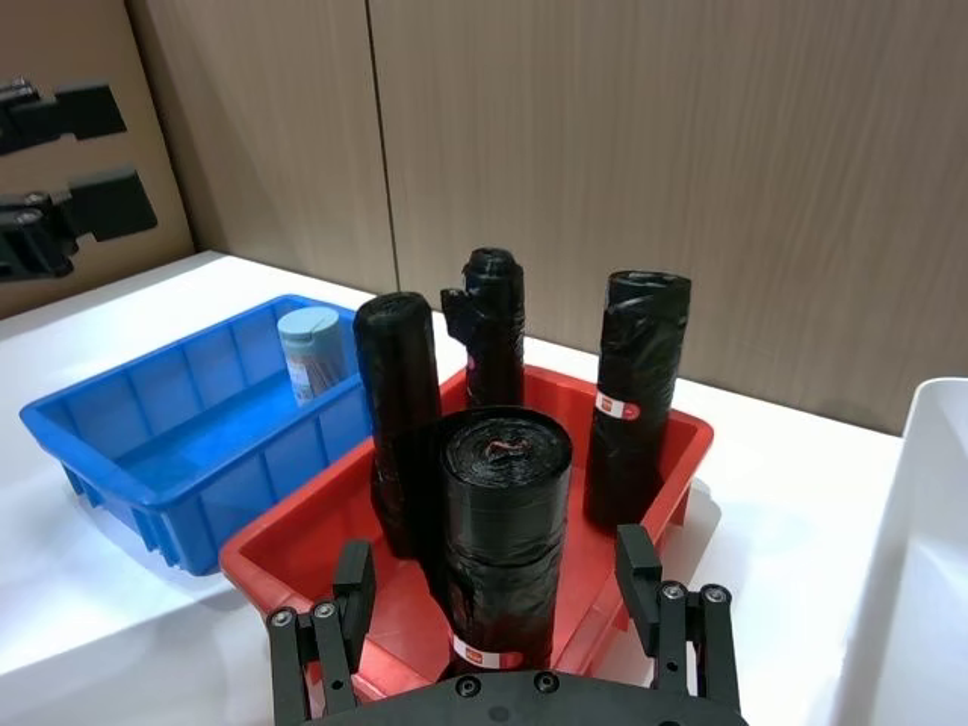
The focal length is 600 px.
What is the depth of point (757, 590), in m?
0.347
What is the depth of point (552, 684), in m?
0.107
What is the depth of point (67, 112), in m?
0.217
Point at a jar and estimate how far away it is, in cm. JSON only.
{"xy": [312, 351], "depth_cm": 47.3}
